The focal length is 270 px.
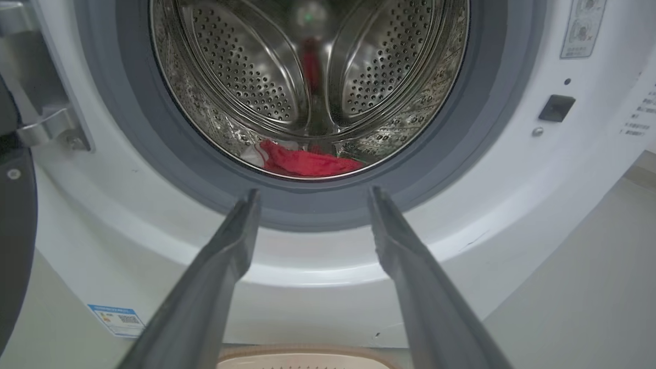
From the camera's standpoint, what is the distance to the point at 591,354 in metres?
0.55

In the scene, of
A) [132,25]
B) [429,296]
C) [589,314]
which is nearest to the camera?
[429,296]

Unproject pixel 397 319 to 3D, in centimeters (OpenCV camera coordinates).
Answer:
(10.6, 20.7, 41.9)

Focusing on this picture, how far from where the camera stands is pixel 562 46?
19.7 centimetres

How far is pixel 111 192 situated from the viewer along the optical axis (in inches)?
10.66

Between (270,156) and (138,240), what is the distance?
190mm

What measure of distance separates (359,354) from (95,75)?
42.6cm

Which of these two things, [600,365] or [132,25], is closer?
[132,25]

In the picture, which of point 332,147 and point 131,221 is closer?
point 131,221

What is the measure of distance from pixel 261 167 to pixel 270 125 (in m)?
0.30

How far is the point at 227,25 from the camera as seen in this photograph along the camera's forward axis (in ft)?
1.73

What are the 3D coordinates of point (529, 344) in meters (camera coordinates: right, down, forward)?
(0.417, 0.331, 0.556)

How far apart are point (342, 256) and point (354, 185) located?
0.301 ft

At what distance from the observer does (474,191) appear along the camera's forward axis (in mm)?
286

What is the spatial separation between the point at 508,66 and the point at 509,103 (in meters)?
0.03

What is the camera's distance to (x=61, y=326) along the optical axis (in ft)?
1.55

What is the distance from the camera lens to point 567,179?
251 millimetres

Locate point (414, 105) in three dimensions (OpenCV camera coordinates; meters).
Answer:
(0.176, -0.161, 0.556)

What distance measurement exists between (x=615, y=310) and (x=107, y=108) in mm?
1035

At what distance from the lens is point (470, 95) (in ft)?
0.81

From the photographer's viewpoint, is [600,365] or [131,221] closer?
[131,221]

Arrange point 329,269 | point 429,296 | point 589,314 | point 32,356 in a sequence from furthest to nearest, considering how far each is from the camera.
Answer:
1. point 589,314
2. point 32,356
3. point 329,269
4. point 429,296

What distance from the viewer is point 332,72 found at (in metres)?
0.57
